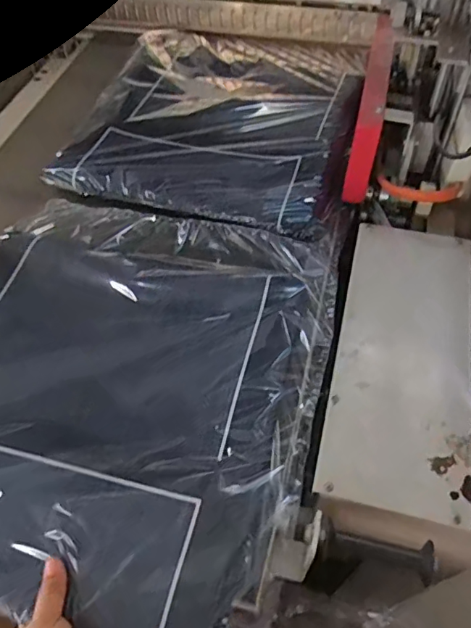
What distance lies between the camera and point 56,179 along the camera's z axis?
0.81m

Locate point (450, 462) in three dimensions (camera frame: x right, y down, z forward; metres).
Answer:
(0.226, 0.156, 0.527)

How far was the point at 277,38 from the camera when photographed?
3.500 ft

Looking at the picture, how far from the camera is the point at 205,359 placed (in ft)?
2.01

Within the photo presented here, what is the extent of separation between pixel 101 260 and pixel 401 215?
455 mm

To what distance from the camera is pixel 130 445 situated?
56.1cm

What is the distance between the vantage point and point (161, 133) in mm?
890

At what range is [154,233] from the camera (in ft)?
2.43

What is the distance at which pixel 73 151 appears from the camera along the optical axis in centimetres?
84.3

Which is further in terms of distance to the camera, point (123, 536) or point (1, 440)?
point (1, 440)

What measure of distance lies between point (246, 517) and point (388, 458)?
0.532ft

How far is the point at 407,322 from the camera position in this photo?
618 millimetres

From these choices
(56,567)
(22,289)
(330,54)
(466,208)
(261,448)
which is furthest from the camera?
(330,54)

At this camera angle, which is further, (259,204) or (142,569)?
(259,204)

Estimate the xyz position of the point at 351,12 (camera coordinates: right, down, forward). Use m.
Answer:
(0.231, -0.602, 1.003)

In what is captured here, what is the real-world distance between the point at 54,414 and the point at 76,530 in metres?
0.15

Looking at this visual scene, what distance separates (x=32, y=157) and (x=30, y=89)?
153mm

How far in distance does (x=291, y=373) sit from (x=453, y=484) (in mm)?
207

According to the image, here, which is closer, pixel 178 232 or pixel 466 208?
pixel 178 232

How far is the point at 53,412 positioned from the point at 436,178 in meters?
0.64

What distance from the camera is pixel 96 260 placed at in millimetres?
701

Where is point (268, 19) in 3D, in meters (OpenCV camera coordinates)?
(0.069, -0.619, 1.056)

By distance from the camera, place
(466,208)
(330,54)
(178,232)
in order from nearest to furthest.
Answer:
(178,232) → (466,208) → (330,54)
